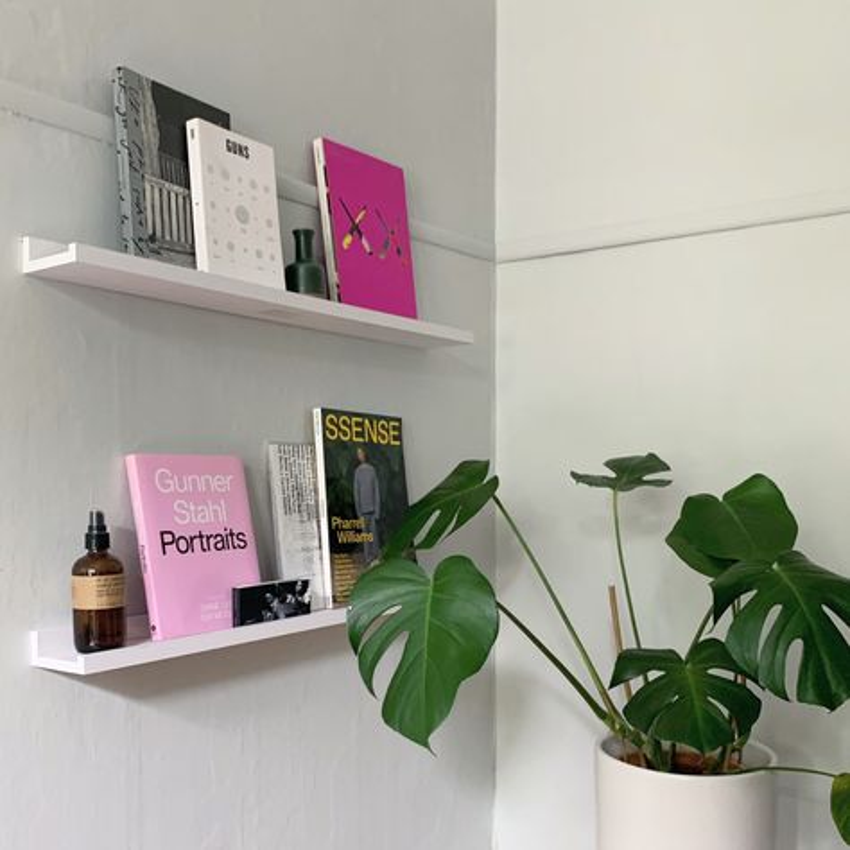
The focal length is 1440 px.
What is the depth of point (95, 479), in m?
2.023
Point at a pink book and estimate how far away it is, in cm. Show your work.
Pixel: (190, 538)
Edge pixels: (185, 454), (198, 632)
Size in the image = sqrt((198 - 185)^2 + (632 - 454)^2) = 178 px
Physical size: about 25.6 cm
Depth = focal length * physical size / size in the image = 1440 * 25.6 / 178 = 207.1 cm
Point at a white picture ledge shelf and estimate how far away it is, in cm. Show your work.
Pixel: (223, 294)
Edge pixels: (22, 251), (470, 341)
Size in the image = sqrt((470 - 22)^2 + (341 - 251)^2) = 457 px
Physical size: about 65.1 cm
Depth = focal length * physical size / size in the image = 1440 * 65.1 / 457 = 205.1 cm
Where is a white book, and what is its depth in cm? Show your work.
Pixel: (234, 205)
Edge pixels: (214, 124), (253, 282)
Size in the image = sqrt((253 - 214)^2 + (282 - 124)^2) = 163 px
Physical size: about 24.1 cm
Depth = focal length * physical size / size in the image = 1440 * 24.1 / 163 = 212.9 cm
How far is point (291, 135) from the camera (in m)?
2.358
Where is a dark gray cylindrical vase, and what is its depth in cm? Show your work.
Pixel: (305, 268)
Edge pixels: (300, 228), (311, 294)
Size in the image = sqrt((311 - 300)^2 + (294 - 228)^2) = 67 px
Physical size: about 10.6 cm
Depth = focal length * physical size / size in the image = 1440 * 10.6 / 67 = 227.8 cm
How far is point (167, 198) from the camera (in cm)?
205.5
